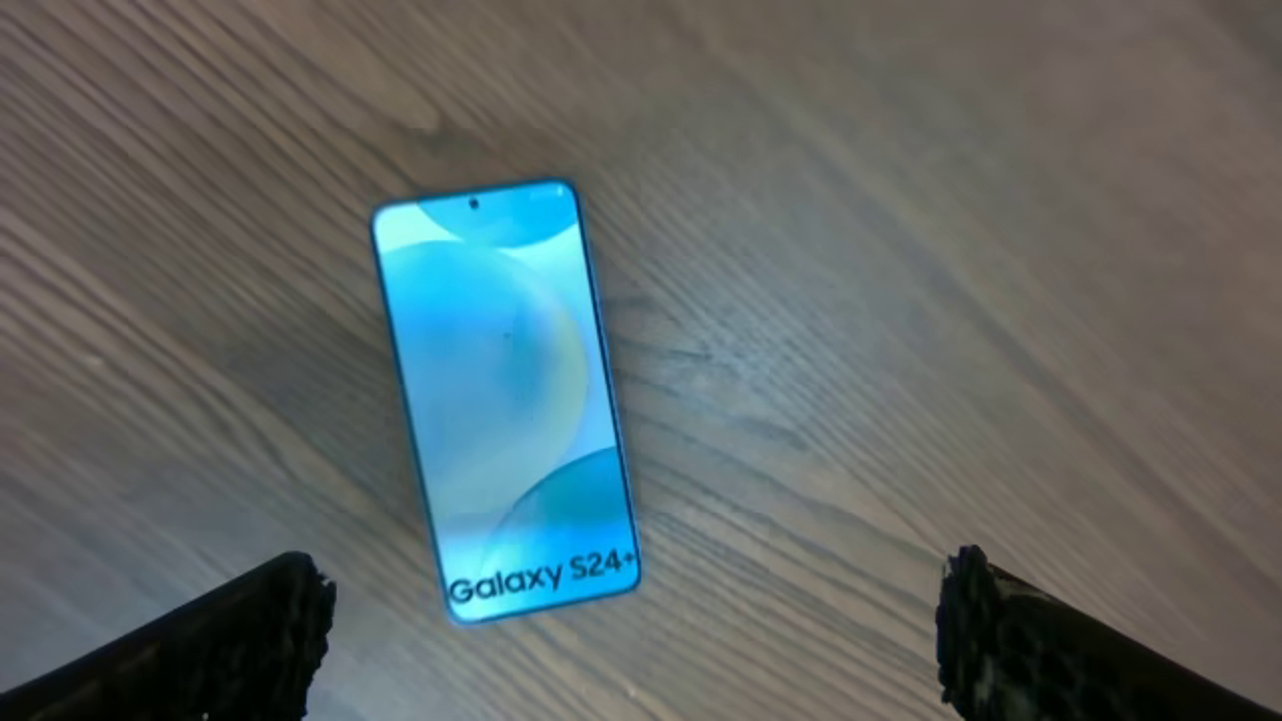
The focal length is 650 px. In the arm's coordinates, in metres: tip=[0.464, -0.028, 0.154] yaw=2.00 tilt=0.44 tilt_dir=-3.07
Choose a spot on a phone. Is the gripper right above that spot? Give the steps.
Phone: at (501, 353)
Spot straight below the gripper: (574, 431)
Error right in the picture ≈ -0.026 m
Error up in the picture ≈ 0.029 m
Picture right, in the arm's axes = (cos(yaw), sin(yaw)) = (cos(2.00), sin(2.00)) = (-0.416, 0.909)
Picture up, in the arm's axes = (-sin(yaw), cos(yaw)) = (-0.909, -0.416)
Move = error right × picture right + error up × picture up = -0.026 × (-0.416, 0.909) + 0.029 × (-0.909, -0.416) = (-0.016, -0.036) m
Goal = tip + move = (0.464, -0.028) + (-0.016, -0.036) = (0.448, -0.064) m
Length of the move = √((-0.016)² + (-0.036)²) = 0.039 m
Lined up (within 0.02 m)? 0.039 ≥ 0.02, so no
